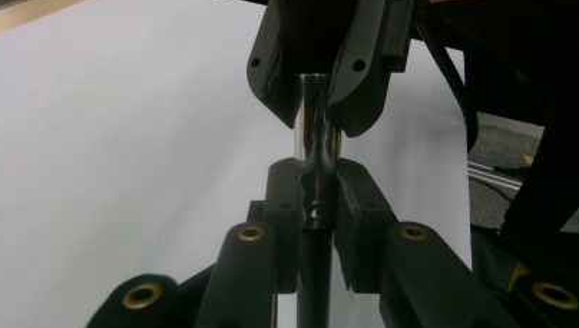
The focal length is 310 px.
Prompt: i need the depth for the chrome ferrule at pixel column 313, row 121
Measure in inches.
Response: 3.4 inches

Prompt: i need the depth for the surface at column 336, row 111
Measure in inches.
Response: 2.7 inches

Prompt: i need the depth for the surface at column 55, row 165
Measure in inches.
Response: 8.7 inches

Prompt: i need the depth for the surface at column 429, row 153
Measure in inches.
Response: 10.8 inches

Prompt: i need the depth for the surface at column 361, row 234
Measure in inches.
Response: 3.0 inches

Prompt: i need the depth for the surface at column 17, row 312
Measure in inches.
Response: 6.1 inches

